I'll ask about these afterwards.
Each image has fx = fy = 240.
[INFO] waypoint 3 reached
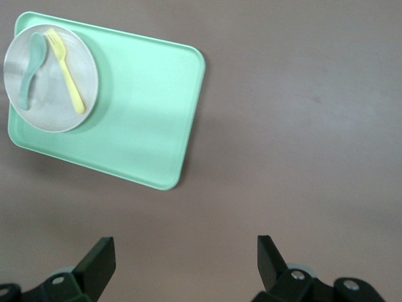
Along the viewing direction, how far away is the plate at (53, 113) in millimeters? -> Approx. 481 mm
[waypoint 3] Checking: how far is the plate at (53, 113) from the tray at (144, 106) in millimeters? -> Approx. 192 mm
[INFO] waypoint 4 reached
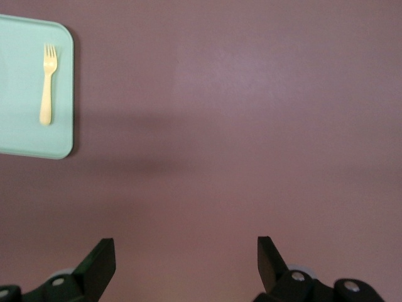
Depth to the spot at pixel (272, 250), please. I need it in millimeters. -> Approx. 127 mm
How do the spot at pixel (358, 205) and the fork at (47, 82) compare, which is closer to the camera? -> The fork at (47, 82)
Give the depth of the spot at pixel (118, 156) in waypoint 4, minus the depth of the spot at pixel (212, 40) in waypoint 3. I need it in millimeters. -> 112 mm
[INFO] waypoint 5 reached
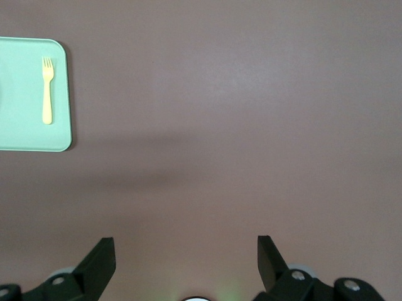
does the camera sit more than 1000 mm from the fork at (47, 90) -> Nope
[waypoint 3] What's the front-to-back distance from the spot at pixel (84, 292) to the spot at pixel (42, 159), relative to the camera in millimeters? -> Approx. 406 mm
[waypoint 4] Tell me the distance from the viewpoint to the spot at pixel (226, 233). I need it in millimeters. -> Approx. 575 mm
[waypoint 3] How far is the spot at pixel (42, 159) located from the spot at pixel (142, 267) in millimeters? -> Approx. 316 mm
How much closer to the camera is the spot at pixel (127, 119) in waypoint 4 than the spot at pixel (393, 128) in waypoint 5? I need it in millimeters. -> 110 mm
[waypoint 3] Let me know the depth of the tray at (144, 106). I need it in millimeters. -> Approx. 452 mm
